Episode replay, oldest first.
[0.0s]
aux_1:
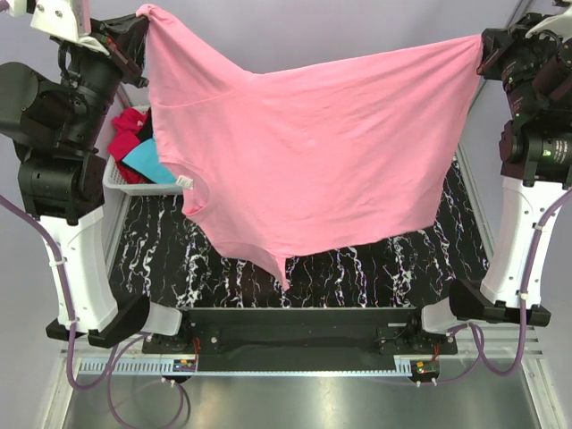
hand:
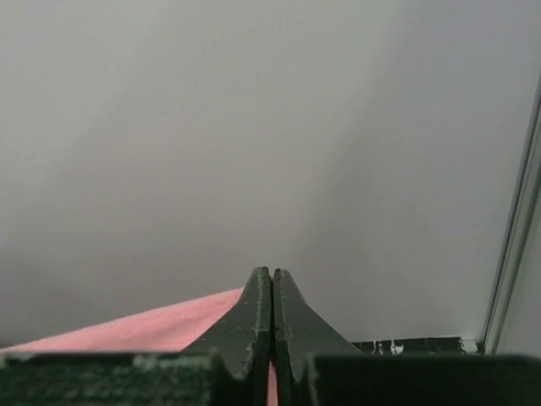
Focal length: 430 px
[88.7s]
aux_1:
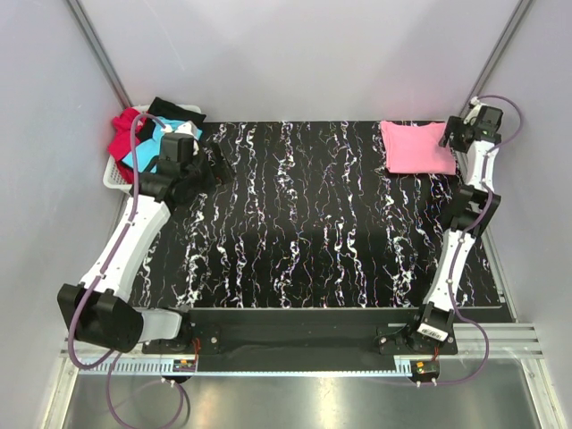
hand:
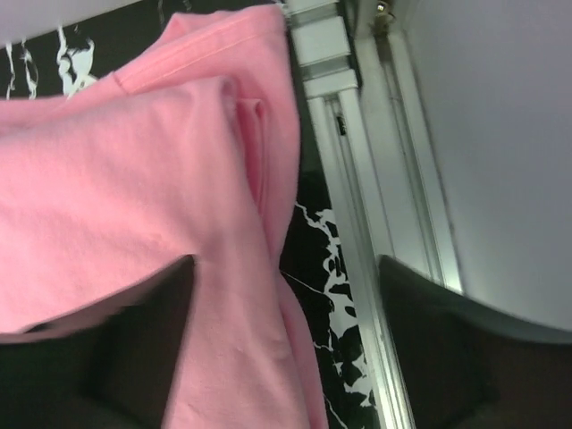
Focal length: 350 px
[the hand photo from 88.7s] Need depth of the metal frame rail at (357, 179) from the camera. 18.4 cm.
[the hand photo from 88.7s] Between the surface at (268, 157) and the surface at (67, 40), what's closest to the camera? The surface at (268, 157).
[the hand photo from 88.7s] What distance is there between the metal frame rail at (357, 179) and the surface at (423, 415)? 11.4 cm.
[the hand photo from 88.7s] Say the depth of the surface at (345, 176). 18.3 cm.
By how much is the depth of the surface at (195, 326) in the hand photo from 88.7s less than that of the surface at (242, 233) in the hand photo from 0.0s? 50.4 cm.
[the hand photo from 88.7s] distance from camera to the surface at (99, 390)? 7.6 cm.
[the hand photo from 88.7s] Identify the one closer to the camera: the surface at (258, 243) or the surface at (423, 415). The surface at (423, 415).
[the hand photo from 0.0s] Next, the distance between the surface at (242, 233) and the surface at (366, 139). 23.5 cm.
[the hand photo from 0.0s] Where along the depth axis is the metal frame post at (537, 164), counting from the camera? 54.2 cm.
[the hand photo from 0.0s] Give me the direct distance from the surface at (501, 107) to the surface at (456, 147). 7.0 cm.
